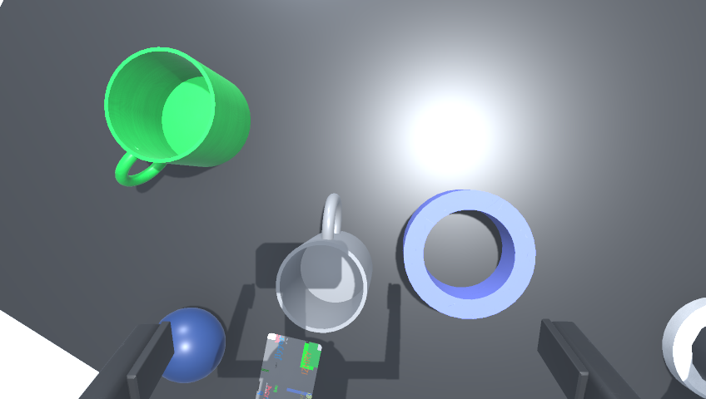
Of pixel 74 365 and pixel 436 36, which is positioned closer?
pixel 436 36

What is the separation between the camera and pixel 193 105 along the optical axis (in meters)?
0.47

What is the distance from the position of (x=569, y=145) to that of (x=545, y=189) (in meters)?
0.04

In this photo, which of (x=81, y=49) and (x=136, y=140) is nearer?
(x=136, y=140)

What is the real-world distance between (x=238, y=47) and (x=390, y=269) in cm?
25.9

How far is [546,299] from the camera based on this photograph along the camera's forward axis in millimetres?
446

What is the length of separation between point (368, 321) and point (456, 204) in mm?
146

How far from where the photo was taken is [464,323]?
1.486 feet

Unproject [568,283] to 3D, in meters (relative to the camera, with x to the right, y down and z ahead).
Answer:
(0.199, 0.077, 0.444)

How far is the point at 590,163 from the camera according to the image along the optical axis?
17.27 inches

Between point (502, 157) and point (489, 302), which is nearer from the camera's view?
point (489, 302)

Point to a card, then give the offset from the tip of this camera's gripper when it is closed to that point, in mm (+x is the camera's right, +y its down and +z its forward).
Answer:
(288, 368), offset (-64, 127, 333)

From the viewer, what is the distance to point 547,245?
444 mm

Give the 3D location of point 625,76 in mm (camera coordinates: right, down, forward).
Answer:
(246, -111, 434)

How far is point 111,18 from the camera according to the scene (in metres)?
0.47

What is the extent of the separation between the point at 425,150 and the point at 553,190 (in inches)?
4.83

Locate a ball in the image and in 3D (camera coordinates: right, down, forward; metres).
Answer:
(194,345), at (-0.137, 0.126, 0.414)

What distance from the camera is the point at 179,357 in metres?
0.41

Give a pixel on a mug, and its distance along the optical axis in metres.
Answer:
[325, 276], 0.459 metres

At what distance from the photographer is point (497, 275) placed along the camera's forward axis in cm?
43.2
